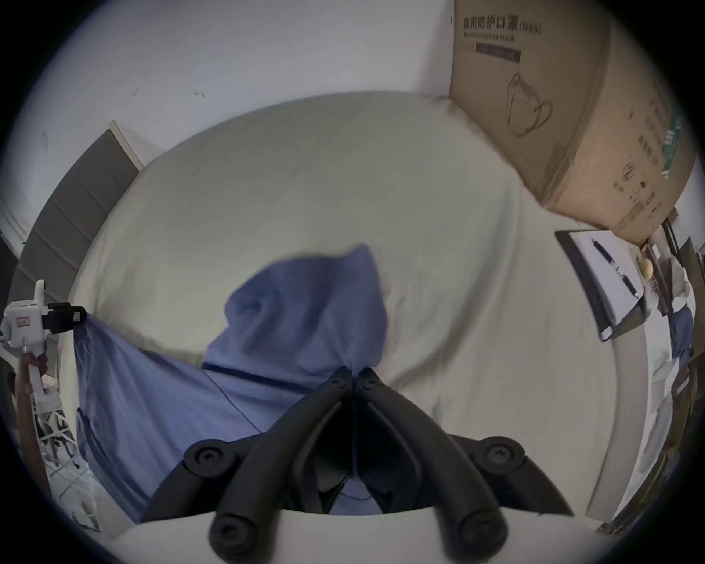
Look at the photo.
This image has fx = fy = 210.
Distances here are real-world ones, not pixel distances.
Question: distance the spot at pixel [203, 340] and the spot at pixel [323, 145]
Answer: 33.9 cm

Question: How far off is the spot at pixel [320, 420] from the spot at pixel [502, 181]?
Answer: 36.1 cm

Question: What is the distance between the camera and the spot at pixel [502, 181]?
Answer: 24.1 cm

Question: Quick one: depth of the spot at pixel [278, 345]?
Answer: 15.0 cm

